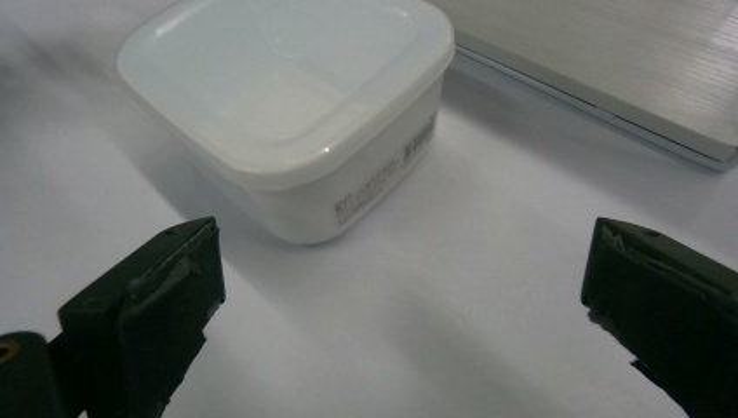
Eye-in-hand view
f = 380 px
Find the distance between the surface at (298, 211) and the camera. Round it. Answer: 0.15 metres.
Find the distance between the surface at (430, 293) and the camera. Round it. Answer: 0.16 metres.
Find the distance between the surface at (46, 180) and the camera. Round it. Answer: 0.21 metres.
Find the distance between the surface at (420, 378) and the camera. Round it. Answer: 0.14 metres.
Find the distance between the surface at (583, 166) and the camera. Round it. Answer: 0.19 metres.
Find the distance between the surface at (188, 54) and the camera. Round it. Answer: 0.17 metres.
